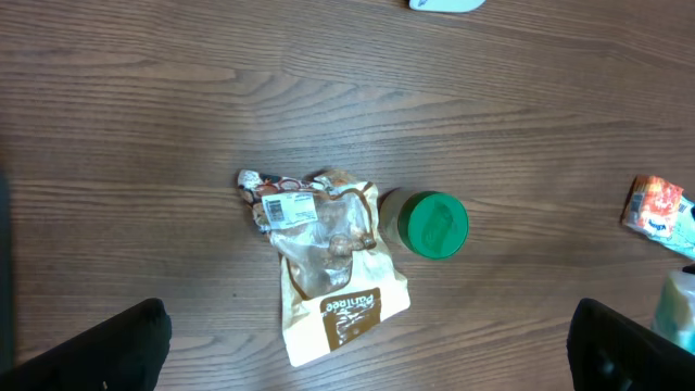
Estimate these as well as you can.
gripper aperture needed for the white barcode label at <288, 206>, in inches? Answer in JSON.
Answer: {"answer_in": 1.4}
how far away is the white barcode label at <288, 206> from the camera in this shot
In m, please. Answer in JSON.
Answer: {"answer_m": 0.346}
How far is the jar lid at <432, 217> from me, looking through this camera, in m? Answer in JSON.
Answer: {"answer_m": 0.341}
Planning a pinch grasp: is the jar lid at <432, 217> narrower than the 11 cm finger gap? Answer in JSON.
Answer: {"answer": true}
